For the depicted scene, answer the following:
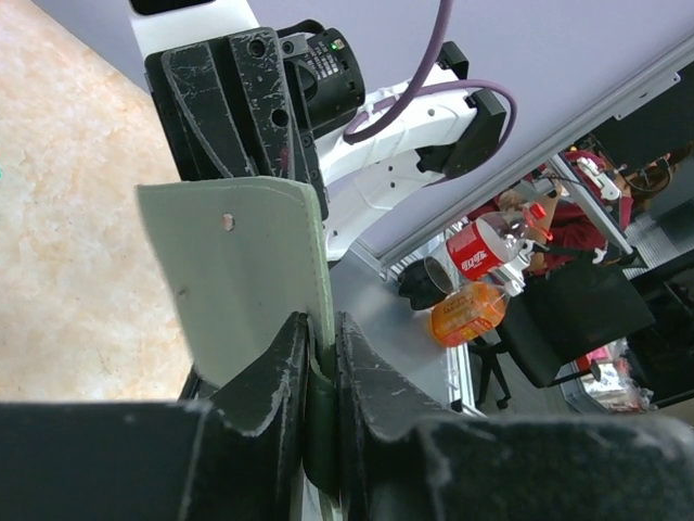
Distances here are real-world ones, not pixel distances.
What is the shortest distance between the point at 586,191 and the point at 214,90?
1.048m

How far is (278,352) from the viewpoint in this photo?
0.110 meters

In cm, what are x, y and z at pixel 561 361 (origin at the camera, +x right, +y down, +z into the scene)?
(122.9, 58.4, 275.8)

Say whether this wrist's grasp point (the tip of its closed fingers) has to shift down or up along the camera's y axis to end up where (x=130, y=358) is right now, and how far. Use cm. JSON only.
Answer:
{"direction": "down", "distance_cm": 9.3}

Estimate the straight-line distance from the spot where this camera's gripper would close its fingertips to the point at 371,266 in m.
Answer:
0.880

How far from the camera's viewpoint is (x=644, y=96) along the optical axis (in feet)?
2.762

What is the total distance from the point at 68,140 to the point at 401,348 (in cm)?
67.3

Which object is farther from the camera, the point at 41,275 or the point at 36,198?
the point at 36,198

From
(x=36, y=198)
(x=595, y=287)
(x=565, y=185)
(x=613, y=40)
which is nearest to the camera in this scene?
(x=36, y=198)

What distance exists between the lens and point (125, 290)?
22.18 inches

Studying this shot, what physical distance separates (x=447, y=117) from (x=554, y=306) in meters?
2.600

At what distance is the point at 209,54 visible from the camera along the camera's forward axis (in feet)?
0.664

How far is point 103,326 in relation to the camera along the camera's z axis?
0.519 meters

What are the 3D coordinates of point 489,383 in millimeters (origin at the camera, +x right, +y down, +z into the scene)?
(867, 753, 2911)

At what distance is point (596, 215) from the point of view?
1089 mm

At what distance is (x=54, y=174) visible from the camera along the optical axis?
575 mm

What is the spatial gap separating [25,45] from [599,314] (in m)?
2.839

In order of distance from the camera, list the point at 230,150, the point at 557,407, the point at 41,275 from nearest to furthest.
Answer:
the point at 230,150
the point at 41,275
the point at 557,407

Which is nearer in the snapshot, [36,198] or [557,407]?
[36,198]

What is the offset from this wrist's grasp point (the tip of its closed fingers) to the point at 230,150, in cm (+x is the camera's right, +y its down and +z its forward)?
(-4.2, -6.7, 5.2)

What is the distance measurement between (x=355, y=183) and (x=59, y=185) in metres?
0.375

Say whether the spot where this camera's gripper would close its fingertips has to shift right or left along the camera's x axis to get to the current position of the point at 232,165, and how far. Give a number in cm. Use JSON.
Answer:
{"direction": "left", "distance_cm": 4.1}

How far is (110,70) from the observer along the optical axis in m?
0.754

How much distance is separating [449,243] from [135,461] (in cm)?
95.4

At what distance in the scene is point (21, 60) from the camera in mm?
633

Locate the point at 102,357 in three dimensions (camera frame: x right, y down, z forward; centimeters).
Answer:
(-27.0, 10.7, 49.9)

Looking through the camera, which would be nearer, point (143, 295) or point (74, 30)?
point (143, 295)
